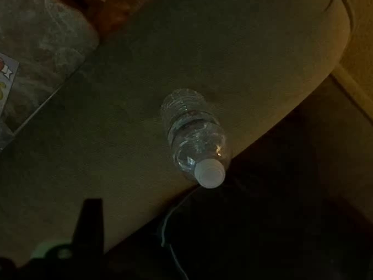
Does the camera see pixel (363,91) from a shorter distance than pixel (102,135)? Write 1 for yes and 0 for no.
0
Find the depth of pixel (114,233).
~689mm.
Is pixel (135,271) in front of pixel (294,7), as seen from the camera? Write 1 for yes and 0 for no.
0
